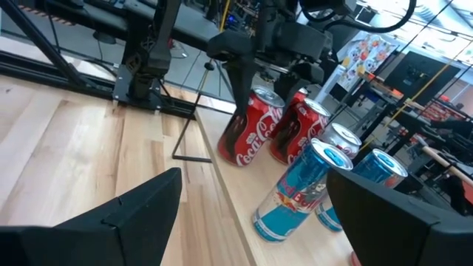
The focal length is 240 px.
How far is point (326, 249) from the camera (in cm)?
33.8
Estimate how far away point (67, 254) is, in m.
0.044
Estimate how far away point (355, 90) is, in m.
4.343
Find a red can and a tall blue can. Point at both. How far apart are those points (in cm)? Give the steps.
Red can: at (250, 126), depth: about 34.8 cm
Tall blue can: at (298, 193), depth: about 26.1 cm
Difference in the image plane: about 8.9 cm
Depth difference = 34.8 - 26.1 = 8.7 cm
Straight-line distance = sqrt(difference in the image plane^2 + depth difference^2) = sqrt(8.9^2 + 8.7^2) = 12.4 cm
